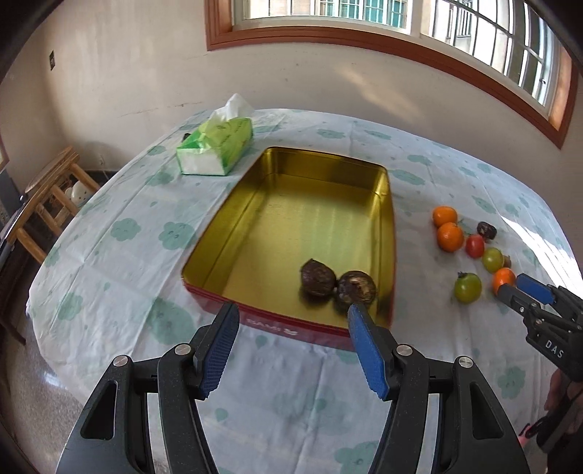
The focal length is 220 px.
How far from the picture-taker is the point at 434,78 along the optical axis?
47.5 cm

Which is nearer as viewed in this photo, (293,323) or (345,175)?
(293,323)

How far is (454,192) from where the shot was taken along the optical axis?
34.0 cm

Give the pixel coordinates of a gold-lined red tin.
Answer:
(383, 218)

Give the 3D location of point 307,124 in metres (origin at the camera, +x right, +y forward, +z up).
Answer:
(0.037, 0.484, 0.296)

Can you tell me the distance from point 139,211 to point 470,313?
48.6 cm

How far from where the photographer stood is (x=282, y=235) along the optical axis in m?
0.263

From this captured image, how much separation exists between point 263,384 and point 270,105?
884 millimetres

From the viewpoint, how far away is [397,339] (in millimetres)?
186

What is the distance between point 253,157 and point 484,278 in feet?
1.387

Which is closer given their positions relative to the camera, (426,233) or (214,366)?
(214,366)

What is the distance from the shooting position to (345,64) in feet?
1.814

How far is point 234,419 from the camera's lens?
0.464 ft

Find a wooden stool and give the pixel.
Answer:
(51,193)

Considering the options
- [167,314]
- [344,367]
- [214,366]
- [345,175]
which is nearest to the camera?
[214,366]

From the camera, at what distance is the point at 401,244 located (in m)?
0.258

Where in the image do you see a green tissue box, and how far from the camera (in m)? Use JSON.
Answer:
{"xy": [215, 147], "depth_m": 0.309}

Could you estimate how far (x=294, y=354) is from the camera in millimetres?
181

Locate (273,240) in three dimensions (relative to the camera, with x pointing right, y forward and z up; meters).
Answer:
(-0.021, 0.258, 0.007)

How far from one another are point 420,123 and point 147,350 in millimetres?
927
